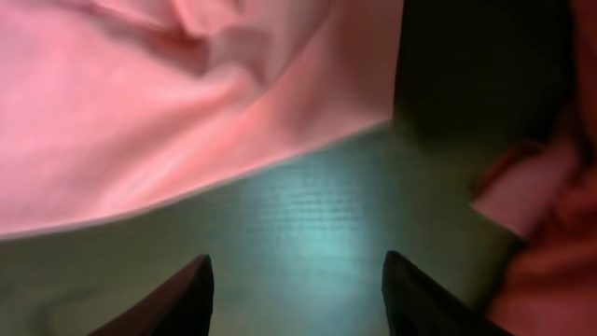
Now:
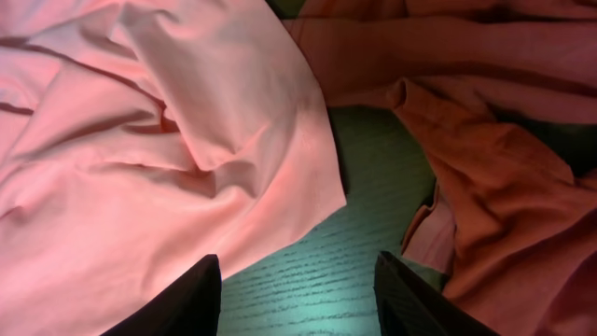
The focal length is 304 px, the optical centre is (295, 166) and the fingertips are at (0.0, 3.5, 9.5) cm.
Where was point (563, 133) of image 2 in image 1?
out of view
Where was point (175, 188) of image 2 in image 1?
[144, 51]
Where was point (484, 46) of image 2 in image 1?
out of view
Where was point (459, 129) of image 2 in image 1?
out of view
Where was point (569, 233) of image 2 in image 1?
out of view
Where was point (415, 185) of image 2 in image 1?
[520, 106]
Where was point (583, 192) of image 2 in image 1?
out of view
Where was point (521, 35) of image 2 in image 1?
out of view
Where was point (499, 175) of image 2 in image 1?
out of view
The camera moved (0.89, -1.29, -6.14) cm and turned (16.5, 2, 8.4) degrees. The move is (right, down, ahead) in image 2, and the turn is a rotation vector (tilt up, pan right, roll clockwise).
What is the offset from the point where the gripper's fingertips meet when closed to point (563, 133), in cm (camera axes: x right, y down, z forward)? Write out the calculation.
Match in image 1: out of view, so can't triangulate
Depth ≈ 16.1 cm
Right of the camera ≈ 14.4 cm
Down from the camera ≈ -1.8 cm
From the fingertips = (right, down, depth) - fingertips = (14.4, -1.8, 16.1) - (0.0, 3.5, 9.5) = (14.4, -5.3, 6.6) cm
Would closing now pinch that exact spot? no
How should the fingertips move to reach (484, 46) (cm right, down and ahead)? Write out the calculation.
Match in image 1: out of view, so can't triangulate
Depth ≈ 15.4 cm
Right of the camera ≈ 9.7 cm
Down from the camera ≈ -6.2 cm
From the fingertips = (right, down, depth) - fingertips = (9.7, -6.2, 15.4) - (0.0, 3.5, 9.5) = (9.7, -9.7, 5.9) cm
Would closing now pinch that exact spot? no
